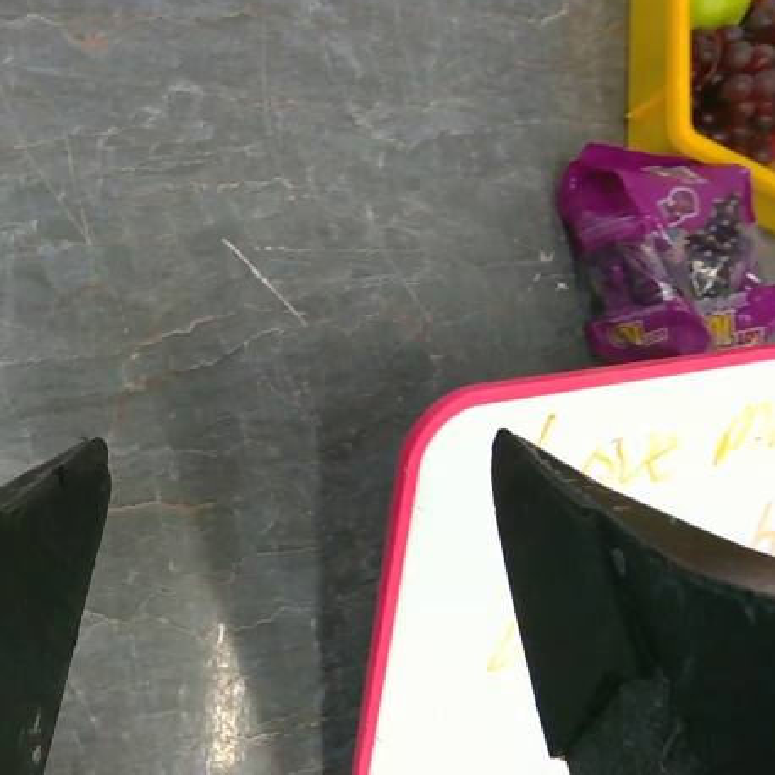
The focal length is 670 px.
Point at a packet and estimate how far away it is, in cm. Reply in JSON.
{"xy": [664, 234], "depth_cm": 44.2}
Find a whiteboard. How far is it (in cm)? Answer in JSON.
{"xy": [721, 440], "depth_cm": 28.7}
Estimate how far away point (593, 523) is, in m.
0.097
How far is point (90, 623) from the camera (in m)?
0.321
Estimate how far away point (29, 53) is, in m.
0.358
